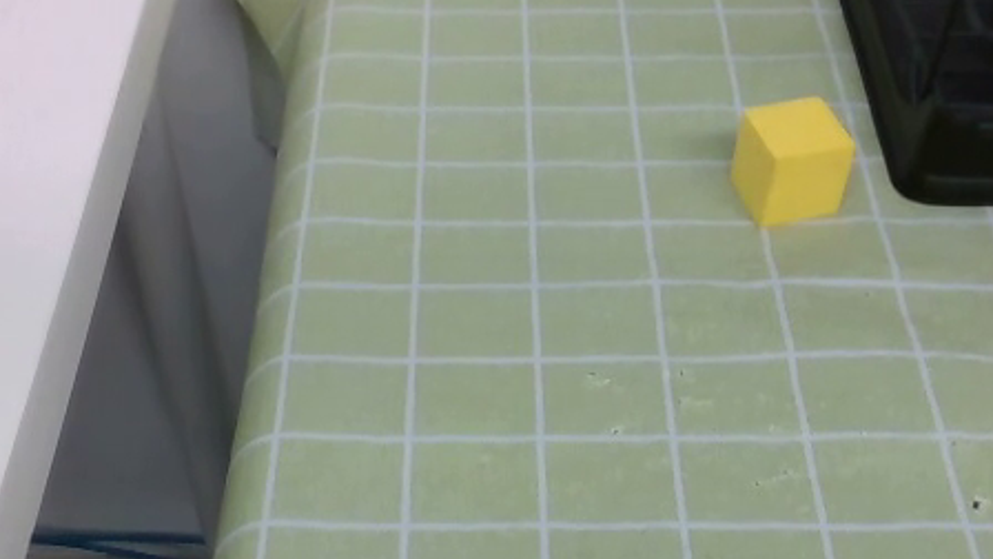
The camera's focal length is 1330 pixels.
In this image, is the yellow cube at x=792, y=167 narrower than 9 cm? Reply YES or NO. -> YES
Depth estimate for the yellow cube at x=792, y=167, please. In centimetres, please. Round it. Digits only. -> 56
